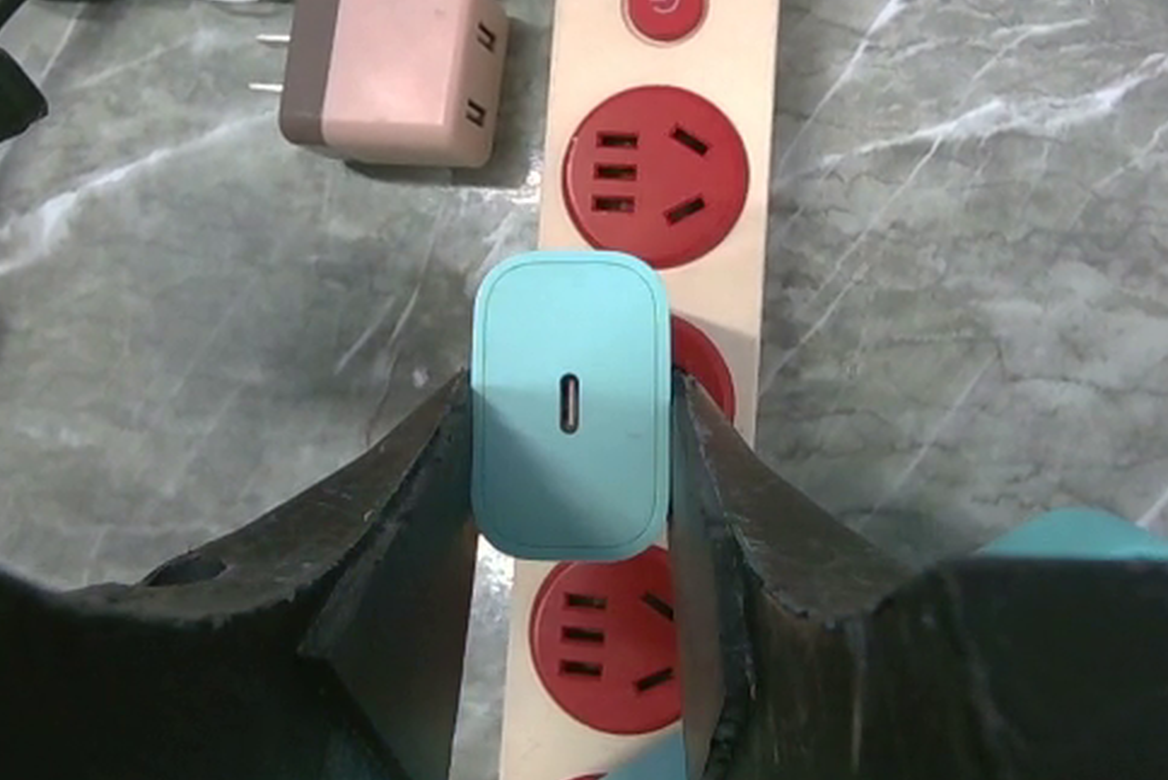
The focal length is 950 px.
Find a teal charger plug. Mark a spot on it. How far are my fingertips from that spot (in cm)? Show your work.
Where the fingertips would meet: pixel (572, 403), depth ≈ 14.9 cm
Teal charger plug: pixel (570, 339), depth ≈ 13.2 cm
Forward = object depth - fingertip depth = 13.2 - 14.9 = -1.7 cm
Right of the fingertips ≈ 0.0 cm
Down from the fingertips ≈ -1.1 cm
Distance = sqrt(forward^2 + right^2 + down^2) = sqrt((-1.7)^2 + 0.0^2 + (-1.1)^2) = 2.0 cm
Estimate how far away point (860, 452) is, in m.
0.204
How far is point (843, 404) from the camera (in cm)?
20.6
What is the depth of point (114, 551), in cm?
25.0
